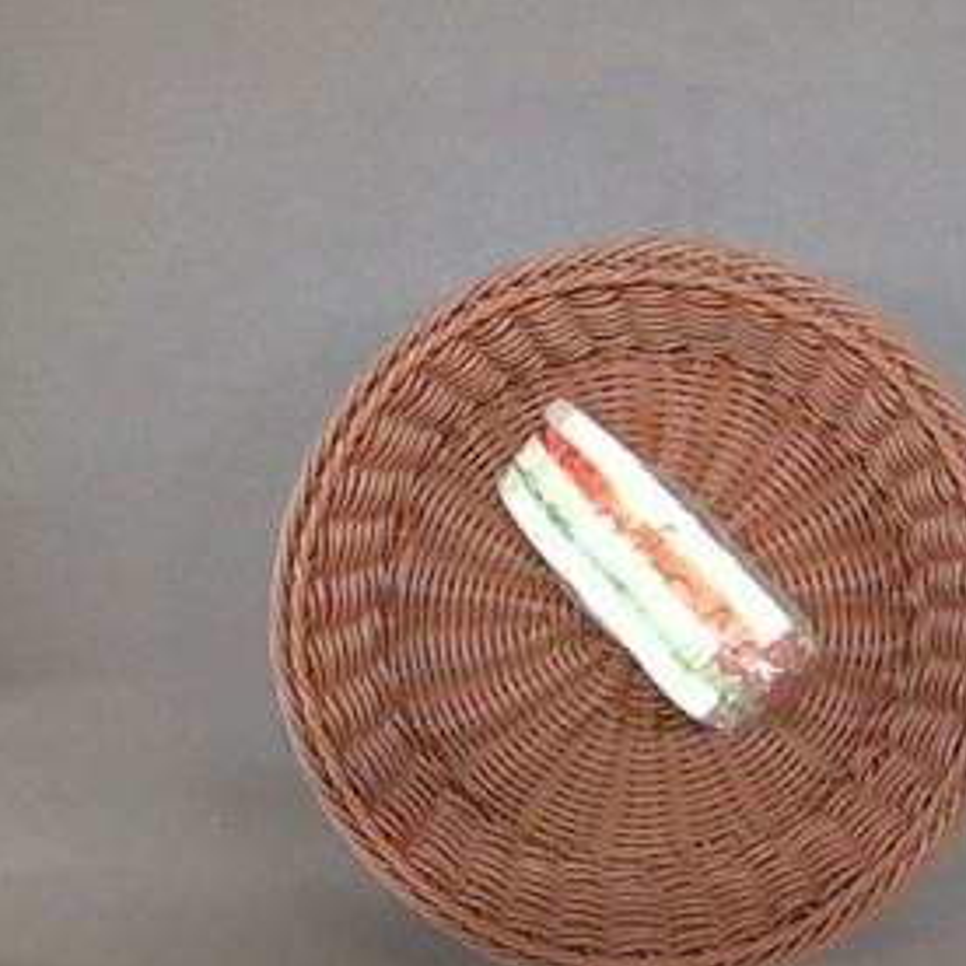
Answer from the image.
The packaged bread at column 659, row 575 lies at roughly 47 cm from the camera.
